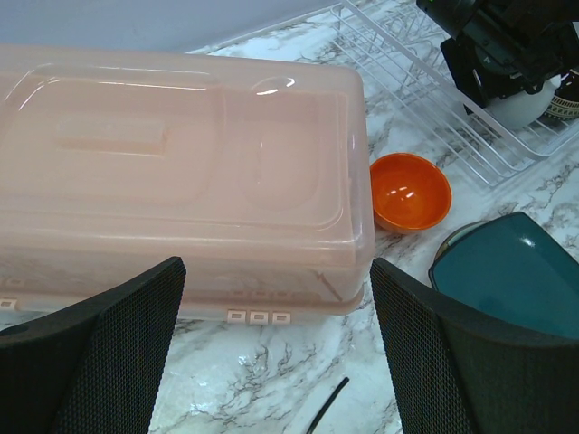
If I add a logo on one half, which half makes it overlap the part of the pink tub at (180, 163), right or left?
Left.

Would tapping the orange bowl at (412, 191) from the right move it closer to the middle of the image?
Yes.

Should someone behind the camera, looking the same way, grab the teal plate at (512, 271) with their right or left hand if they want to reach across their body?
Left.

